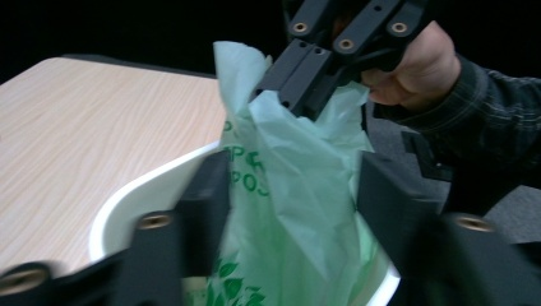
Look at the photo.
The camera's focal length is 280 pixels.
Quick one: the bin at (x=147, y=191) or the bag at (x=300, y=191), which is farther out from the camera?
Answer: The farther one is the bin.
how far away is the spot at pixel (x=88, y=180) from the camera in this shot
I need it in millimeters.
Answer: Somewhere near 342 millimeters.
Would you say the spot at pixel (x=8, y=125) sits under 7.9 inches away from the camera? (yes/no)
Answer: no
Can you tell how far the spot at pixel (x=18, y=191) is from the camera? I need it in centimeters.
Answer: About 32.3 centimeters from the camera.
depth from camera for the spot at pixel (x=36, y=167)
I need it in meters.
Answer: About 0.351 meters.
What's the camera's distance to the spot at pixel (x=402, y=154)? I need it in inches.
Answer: Maybe 56.8 inches.
